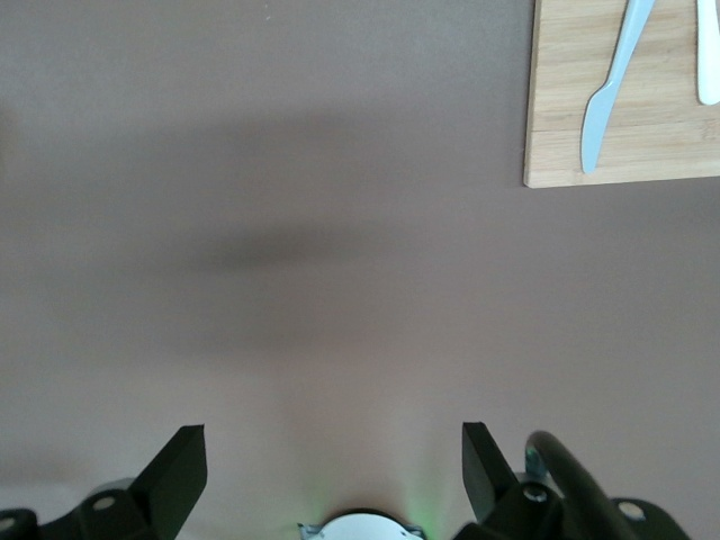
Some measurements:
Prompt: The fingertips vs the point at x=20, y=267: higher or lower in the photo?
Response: Lower

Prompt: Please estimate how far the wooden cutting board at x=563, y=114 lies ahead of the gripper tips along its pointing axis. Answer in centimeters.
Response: 25.9 cm

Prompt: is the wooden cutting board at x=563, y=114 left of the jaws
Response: No

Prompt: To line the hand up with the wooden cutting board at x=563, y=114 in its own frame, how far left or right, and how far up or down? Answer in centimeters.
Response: 20.0 cm to the right; 17.7 cm up

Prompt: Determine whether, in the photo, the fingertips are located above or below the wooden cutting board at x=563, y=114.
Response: Below

